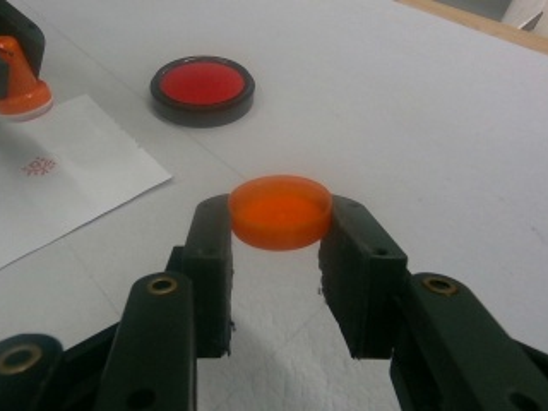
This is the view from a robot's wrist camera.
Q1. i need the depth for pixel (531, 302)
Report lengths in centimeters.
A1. 16.8 centimeters

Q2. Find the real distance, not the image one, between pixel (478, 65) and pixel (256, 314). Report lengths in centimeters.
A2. 28.1 centimeters

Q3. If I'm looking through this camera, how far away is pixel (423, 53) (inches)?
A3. 12.5 inches

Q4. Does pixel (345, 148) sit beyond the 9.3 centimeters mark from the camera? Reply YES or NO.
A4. YES

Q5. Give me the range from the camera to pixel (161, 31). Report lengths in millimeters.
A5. 315 millimeters

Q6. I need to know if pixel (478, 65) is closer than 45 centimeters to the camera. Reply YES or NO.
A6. YES

